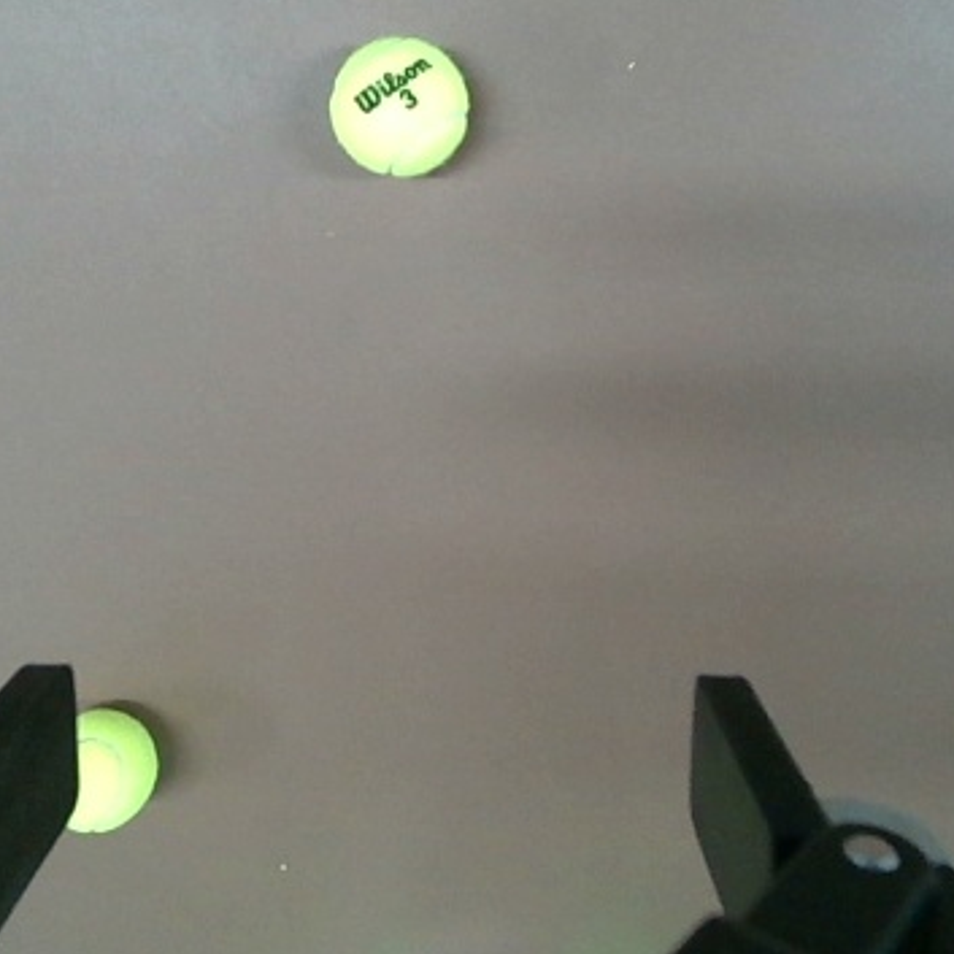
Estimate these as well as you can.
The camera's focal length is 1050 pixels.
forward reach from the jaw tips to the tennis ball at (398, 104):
13.6in
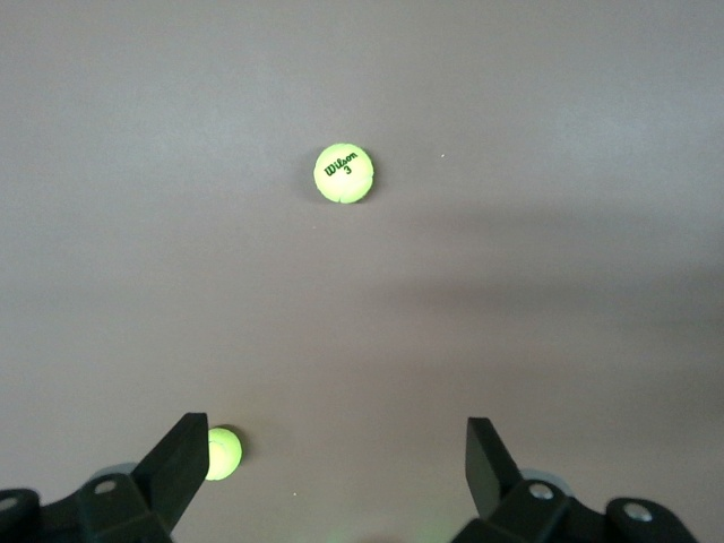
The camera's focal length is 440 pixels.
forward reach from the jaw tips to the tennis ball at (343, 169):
13.2in
